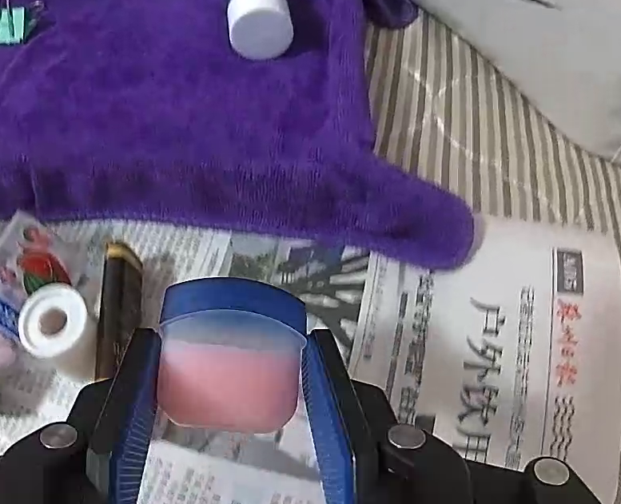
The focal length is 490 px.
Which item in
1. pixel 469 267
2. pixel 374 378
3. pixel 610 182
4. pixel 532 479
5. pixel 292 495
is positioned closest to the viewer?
pixel 532 479

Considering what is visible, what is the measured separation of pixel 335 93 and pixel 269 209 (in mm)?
66

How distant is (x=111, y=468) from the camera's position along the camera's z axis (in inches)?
2.79

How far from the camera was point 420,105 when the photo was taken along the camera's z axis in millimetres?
259

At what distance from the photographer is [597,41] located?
191 mm

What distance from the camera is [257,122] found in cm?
24.0

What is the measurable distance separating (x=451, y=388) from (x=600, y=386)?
65mm

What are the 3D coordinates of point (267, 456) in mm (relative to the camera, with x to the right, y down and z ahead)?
(-13, 73, 166)

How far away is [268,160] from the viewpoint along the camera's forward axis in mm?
186

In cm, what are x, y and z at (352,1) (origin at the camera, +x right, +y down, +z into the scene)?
(2.8, -14.0, 25.3)

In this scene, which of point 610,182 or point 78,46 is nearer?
point 610,182

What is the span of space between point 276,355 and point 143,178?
0.377 ft

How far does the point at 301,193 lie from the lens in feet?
0.618

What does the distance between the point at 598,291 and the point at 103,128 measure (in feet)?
0.837

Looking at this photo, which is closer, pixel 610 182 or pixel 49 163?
pixel 49 163

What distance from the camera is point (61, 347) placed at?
0.505 feet

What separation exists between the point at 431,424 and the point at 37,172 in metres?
0.193

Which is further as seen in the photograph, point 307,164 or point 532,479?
point 307,164

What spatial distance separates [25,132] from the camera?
0.241 meters

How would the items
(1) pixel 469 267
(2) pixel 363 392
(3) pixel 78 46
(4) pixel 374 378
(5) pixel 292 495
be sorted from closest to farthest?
1. (2) pixel 363 392
2. (5) pixel 292 495
3. (4) pixel 374 378
4. (1) pixel 469 267
5. (3) pixel 78 46

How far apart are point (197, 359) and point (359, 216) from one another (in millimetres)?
105

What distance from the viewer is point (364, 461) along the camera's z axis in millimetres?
78

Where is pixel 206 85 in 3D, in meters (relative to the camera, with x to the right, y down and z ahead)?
(-0.056, -0.092, 0.256)
